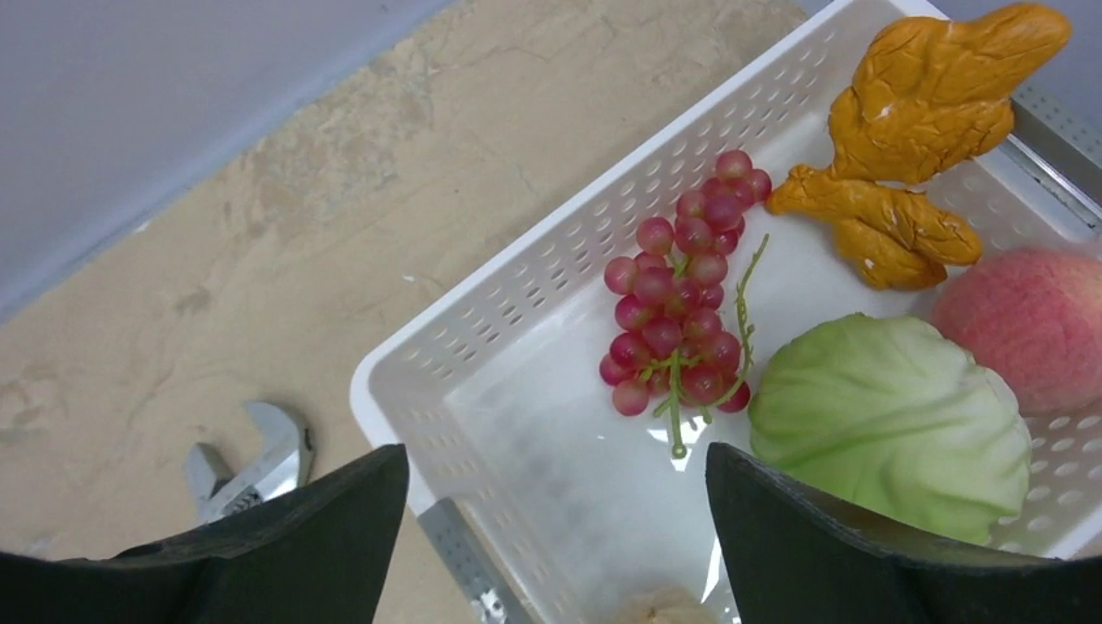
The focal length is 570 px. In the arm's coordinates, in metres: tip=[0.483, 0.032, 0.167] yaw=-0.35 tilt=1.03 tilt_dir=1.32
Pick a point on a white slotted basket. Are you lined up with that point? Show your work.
White slotted basket: at (480, 389)
Going straight down, the gripper lands at: (597, 473)
Offset right in the picture: about -0.062 m
Offset up in the picture: about 0.043 m
Picture right, in the arm's axes = (cos(yaw), sin(yaw)) = (cos(-0.35), sin(-0.35)) = (0.939, -0.343)
Picture up, in the arm's axes = (-sin(yaw), cos(yaw)) = (0.343, 0.939)
Move = offset right * picture right + offset up * picture up = -0.062 * (0.939, -0.343) + 0.043 * (0.343, 0.939) = (-0.043, 0.062) m
New position = tip + move = (0.483, 0.032) + (-0.043, 0.062) = (0.440, 0.094) m
Distance to move = sqrt((-0.043)^2 + 0.062^2) = 0.075 m
Lined up (within 0.02 m)? 0.075 >= 0.02, so no
